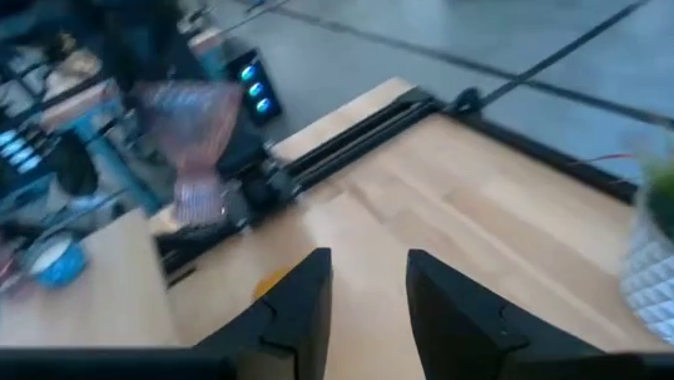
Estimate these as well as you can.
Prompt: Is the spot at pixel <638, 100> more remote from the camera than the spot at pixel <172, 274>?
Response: yes

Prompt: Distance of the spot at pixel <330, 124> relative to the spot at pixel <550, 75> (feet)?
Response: 6.6

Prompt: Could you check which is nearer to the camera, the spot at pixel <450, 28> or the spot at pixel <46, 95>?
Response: spot at pixel <46, 95>

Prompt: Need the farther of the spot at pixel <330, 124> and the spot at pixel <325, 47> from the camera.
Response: spot at pixel <325, 47>

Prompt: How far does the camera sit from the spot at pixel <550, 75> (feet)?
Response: 7.7

